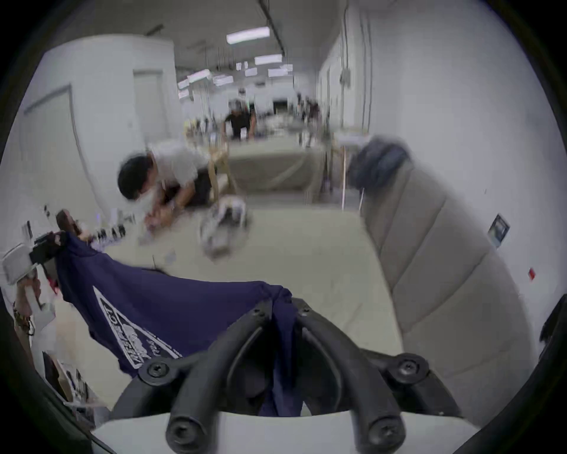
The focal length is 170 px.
Which is farther away in this picture, the point at (x=281, y=277) or the point at (x=174, y=104)? Reply in plain English. Answer: It's the point at (x=174, y=104).
the point at (x=316, y=248) further than 50 centimetres from cam
Yes or no? Answer: yes
Report the point-to-point distance between the point at (x=281, y=277) and the point at (x=156, y=146). Reply in plain English. Answer: Roughly 108.3 centimetres.
Would you say the point at (x=156, y=146) is behind the point at (x=425, y=179), depth-wise, from the camera's view? Yes or no? Answer: yes
How much distance separates the camera from the point at (x=384, y=175)? Reply in plain English. Answer: Maybe 47.2 centimetres.
How far does the point at (x=276, y=194) lie from the point of view of this shot? Reply in plain English. Answer: 201.0 centimetres, roughly.
